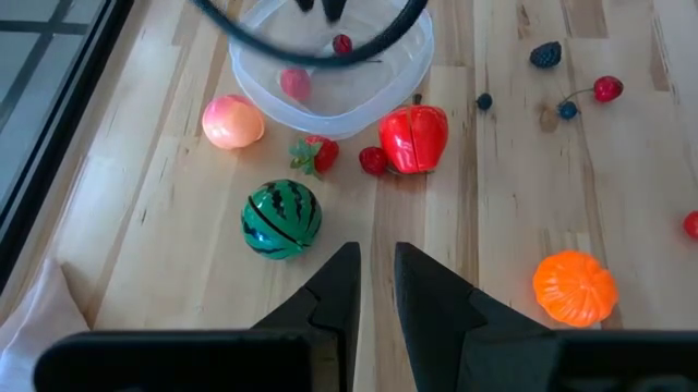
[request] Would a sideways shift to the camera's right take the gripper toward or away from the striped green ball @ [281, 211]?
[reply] away from
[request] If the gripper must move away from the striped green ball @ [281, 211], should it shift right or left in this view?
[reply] right
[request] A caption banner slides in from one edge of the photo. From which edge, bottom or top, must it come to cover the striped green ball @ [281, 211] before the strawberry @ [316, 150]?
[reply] bottom
